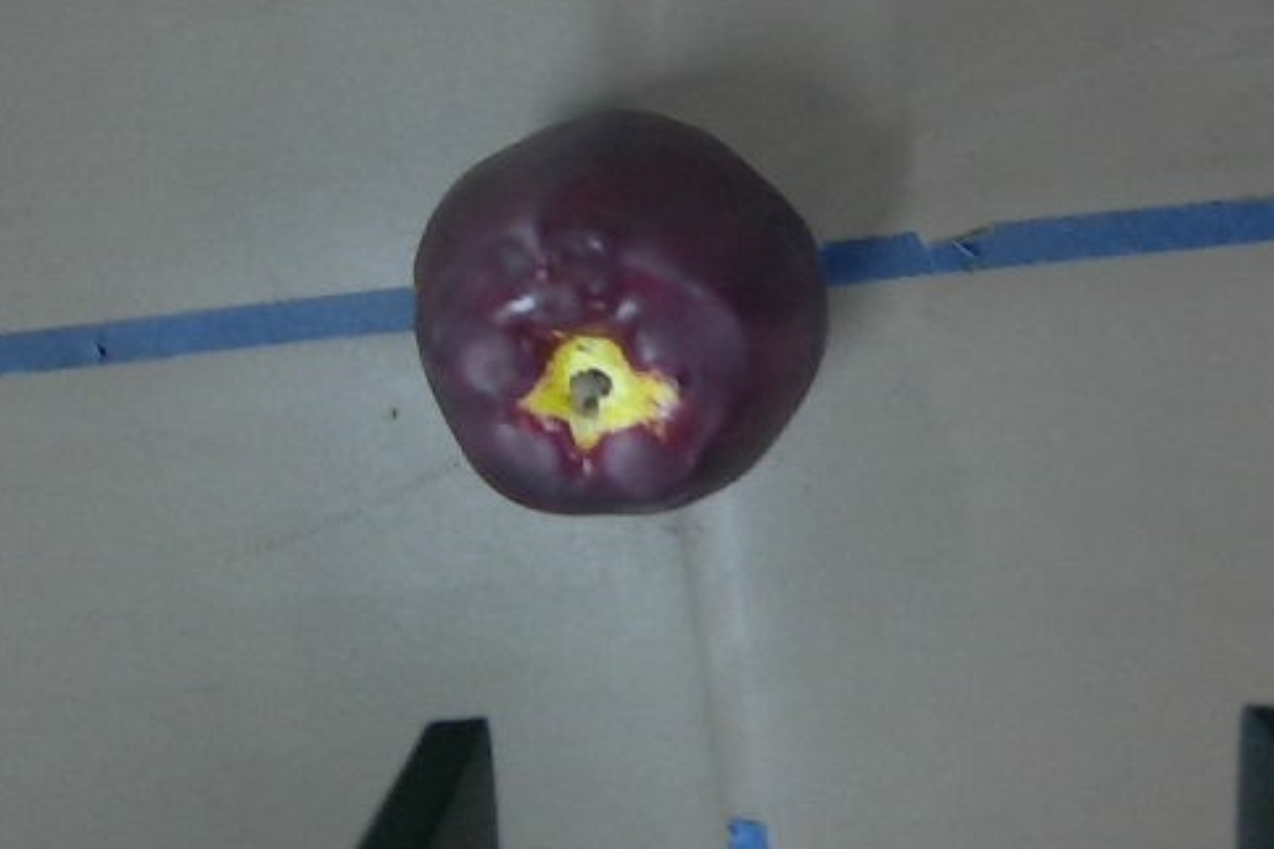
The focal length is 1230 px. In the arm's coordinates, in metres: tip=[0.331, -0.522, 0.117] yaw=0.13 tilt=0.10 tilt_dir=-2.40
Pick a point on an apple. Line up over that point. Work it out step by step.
Apple: at (618, 283)
Where the gripper would land: (863, 467)
Error right in the picture ~ -0.037 m
Error up in the picture ~ 0.054 m
Picture right, in the arm's axes = (cos(yaw), sin(yaw)) = (cos(0.13), sin(0.13)) = (0.992, 0.130)
Picture up, in the arm's axes = (-sin(yaw), cos(yaw)) = (-0.130, 0.992)
Move = error right * picture right + error up * picture up = -0.037 * (0.992, 0.130) + 0.054 * (-0.130, 0.992) = (-0.044, 0.049) m
New position = tip + move = (0.331, -0.522) + (-0.044, 0.049) = (0.287, -0.473) m
Distance to move = sqrt((-0.044)**2 + 0.049**2) = 0.066 m
Lined up already (within 0.02 m)? 0.066 >= 0.02, so no
